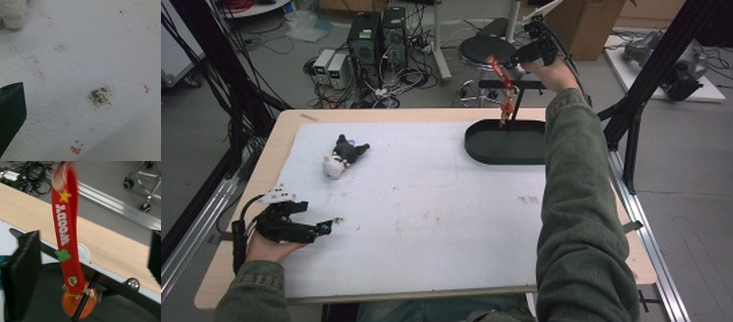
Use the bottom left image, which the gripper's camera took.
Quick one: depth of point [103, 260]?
Around 369 millimetres.
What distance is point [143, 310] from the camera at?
It's 316 millimetres away.
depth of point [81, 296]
About 147 millimetres.
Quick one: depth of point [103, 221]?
Close to 1110 millimetres.
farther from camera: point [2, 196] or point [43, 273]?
Probably point [2, 196].
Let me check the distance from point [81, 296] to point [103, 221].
Estimated: 987 millimetres.
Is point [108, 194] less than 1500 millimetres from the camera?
yep
